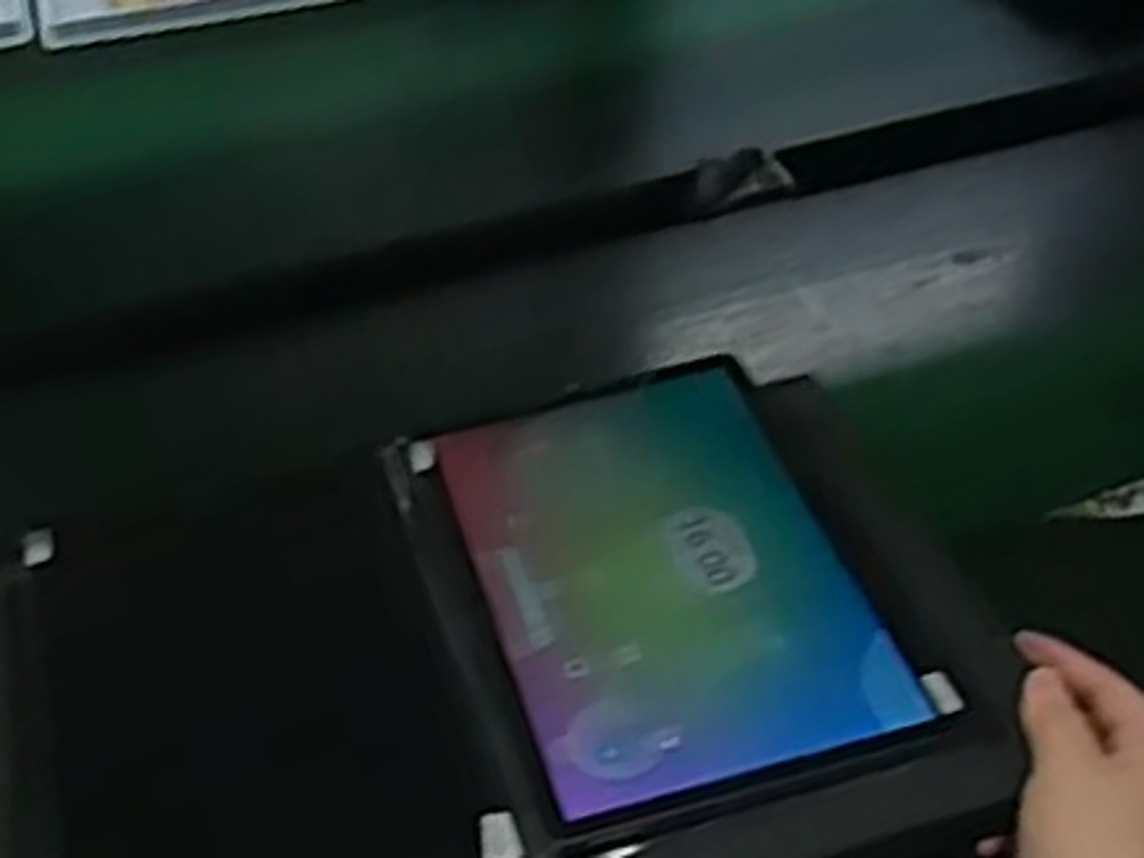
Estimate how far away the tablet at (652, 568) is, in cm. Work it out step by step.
Edge pixels: (609, 390), (769, 777)
Real size ≈ 18.2 cm
Size in the image = √((769 - 609)² + (777 - 390)²) = 419 px
Focal length ≈ 1500 px
Distance = focal length × real size / size in the image = 1500 × 18.2 / 419 = 65.2 cm
